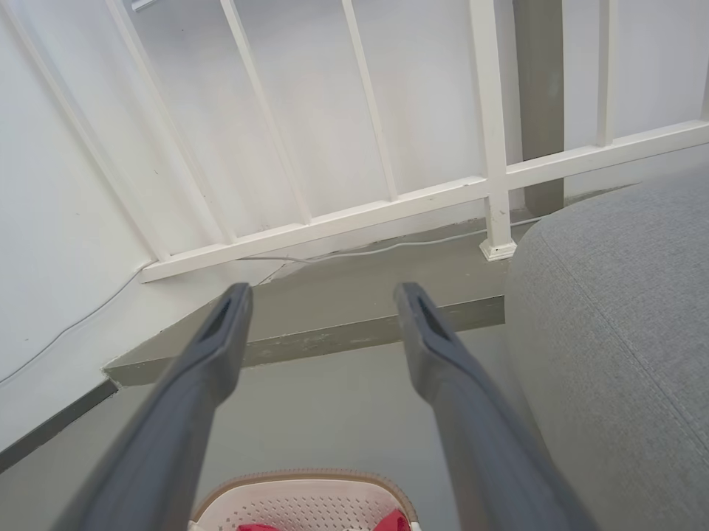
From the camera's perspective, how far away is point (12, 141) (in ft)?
2.09

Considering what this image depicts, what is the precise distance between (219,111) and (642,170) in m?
1.03

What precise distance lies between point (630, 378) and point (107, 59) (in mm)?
1008

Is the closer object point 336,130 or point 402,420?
point 402,420

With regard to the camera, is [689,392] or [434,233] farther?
[434,233]

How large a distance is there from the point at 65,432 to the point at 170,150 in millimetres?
757

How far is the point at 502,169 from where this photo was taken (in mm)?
733

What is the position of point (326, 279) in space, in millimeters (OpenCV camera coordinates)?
(-74, 37, 940)

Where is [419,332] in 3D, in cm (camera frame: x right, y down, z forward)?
(1.6, 1.6, 9.0)

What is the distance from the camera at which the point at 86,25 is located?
0.68m

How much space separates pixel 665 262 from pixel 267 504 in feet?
1.63

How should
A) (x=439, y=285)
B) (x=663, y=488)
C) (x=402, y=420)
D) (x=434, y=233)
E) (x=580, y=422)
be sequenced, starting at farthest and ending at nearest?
(x=434, y=233) → (x=439, y=285) → (x=402, y=420) → (x=580, y=422) → (x=663, y=488)

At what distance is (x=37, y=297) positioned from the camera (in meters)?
0.73

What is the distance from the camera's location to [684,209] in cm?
35.2

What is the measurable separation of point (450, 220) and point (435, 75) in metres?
0.36

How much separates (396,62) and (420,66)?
5.7 centimetres

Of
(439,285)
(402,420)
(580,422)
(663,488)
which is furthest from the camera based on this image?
(439,285)

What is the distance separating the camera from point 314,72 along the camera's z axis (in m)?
0.86

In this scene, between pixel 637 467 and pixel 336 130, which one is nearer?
pixel 637 467

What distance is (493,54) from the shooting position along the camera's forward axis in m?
0.64

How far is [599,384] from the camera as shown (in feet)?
0.97

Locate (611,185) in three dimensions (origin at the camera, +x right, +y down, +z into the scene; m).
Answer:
(0.614, -0.193, 0.929)

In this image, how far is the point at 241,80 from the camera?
86.1 centimetres
